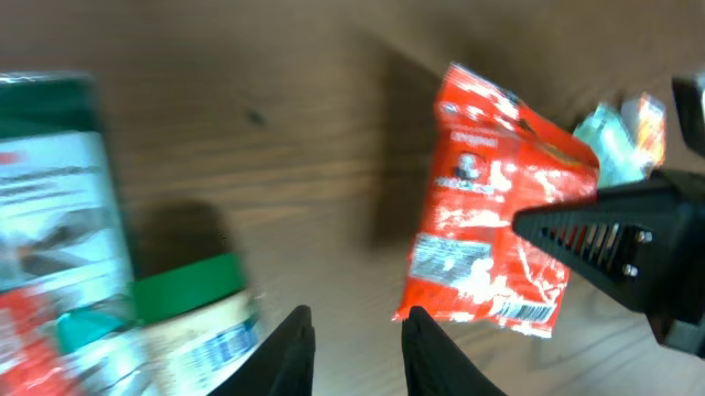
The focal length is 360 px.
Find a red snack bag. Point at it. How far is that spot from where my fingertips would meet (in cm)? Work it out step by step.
Where the fingertips would meet: pixel (351, 324), depth ~ 9.5 cm
Red snack bag: pixel (512, 165), depth ~ 21.8 cm
Ahead = object depth - fingertip depth = 21.8 - 9.5 = 12.3 cm
Right of the fingertips ~ 9.7 cm
Down from the fingertips ~ -5.4 cm
Distance = sqrt(ahead**2 + right**2 + down**2) = sqrt(12.3**2 + 9.7**2 + (-5.4)**2) = 16.6 cm
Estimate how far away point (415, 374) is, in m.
0.079
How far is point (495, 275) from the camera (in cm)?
23.0
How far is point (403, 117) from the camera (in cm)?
33.3
